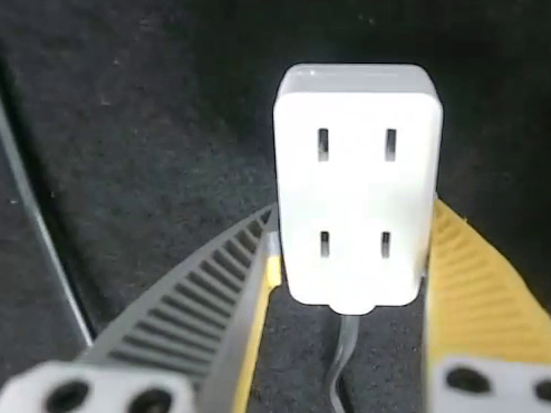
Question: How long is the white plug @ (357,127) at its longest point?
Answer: Best guess, 5.8 cm.

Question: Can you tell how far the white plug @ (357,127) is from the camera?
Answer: Its depth is about 9.8 cm.

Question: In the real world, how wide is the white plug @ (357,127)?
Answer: It's about 3.2 cm across.

